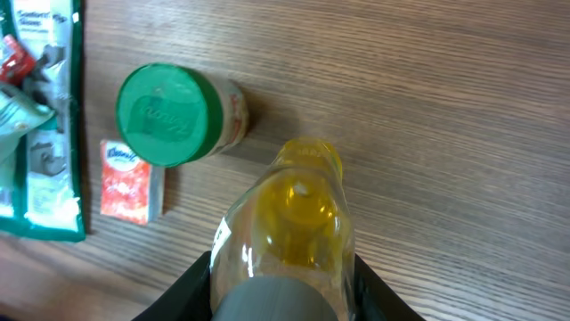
Camera-to-point (248,186) range? Tell me briefly.
Measured from the camera, point (248,186) is 268 mm away.

Camera distance of point (370,24)? Tell me briefly.
Point (370,24) sits 224 mm from the camera.

Point (486,304) vs point (104,99), which is nearer the lens? Tell me briefly.
Of point (486,304) and point (104,99), the one in front from the camera's view is point (486,304).

Compare point (487,26) with point (223,36): which one is closer to the camera? Tell me briefly.
Looking at point (487,26) and point (223,36), the camera sits closer to point (487,26).

What distance is point (390,70) from the camera at? Tell me briefly.
Point (390,70) appears at a camera distance of 227 mm.

Say how far point (104,99) is from point (486,304). Tell me briefly.
Point (104,99) and point (486,304) sit about 395 mm from each other.

Judging from the image, how far is point (223,36) from point (248,186)? Tell me briefly.
In the real scene, point (223,36) and point (248,186) are separated by 135 mm, point to point.

